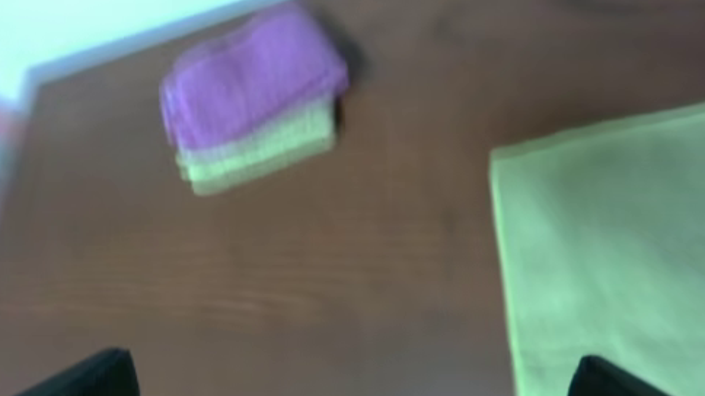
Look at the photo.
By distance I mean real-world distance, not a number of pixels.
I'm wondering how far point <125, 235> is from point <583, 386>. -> roughly 49.2 centimetres
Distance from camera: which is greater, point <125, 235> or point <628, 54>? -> Probably point <125, 235>.
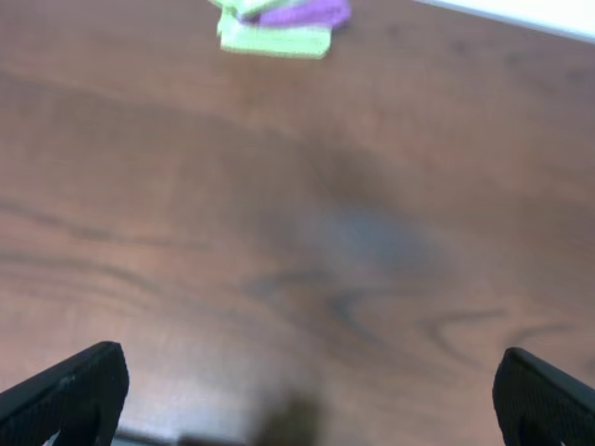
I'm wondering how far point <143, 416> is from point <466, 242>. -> roughly 41.6 centimetres
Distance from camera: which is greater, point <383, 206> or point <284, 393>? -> Probably point <383, 206>.
